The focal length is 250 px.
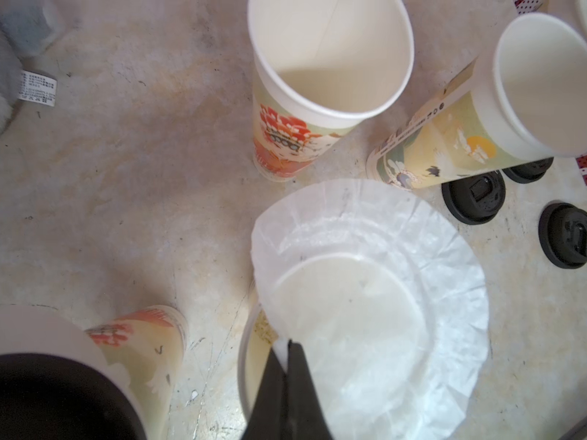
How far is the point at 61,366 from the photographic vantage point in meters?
0.078

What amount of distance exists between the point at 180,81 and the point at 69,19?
0.123 m

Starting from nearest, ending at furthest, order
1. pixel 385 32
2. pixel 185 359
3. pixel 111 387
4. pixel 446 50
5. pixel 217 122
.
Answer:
pixel 111 387 → pixel 385 32 → pixel 185 359 → pixel 217 122 → pixel 446 50

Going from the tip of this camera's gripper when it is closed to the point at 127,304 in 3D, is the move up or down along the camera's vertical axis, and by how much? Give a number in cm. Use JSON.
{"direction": "down", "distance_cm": 2.6}

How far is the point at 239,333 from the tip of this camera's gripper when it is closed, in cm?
17.9

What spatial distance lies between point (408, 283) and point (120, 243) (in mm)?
256

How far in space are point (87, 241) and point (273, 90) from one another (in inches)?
9.10

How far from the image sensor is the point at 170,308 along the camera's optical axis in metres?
0.238

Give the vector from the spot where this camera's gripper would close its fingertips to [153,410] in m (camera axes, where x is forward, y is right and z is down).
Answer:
(0.011, -0.058, 0.029)

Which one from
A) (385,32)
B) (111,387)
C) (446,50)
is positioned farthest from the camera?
(446,50)

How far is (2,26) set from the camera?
0.202 metres

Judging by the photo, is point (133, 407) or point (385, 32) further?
point (385, 32)

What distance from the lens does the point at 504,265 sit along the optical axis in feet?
1.149

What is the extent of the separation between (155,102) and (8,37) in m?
0.120

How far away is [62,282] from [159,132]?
163 millimetres

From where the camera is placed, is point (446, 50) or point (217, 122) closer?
point (217, 122)

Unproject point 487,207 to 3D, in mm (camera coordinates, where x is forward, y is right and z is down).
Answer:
(329, 249, -15)

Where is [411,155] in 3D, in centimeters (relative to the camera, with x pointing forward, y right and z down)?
(23.3, 10.9, -5.6)

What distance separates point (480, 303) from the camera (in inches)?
4.08

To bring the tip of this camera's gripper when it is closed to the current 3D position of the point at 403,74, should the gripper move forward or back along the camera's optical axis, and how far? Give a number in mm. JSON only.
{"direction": "forward", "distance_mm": 35}

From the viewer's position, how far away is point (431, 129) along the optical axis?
0.203m

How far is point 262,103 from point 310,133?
3.4cm

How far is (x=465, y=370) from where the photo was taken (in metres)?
0.100

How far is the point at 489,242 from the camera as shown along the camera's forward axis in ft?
1.143

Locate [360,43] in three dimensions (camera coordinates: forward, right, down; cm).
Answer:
(15.8, 4.2, -10.6)

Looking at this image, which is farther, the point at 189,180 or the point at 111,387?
the point at 189,180

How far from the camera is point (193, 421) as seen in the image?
0.776ft
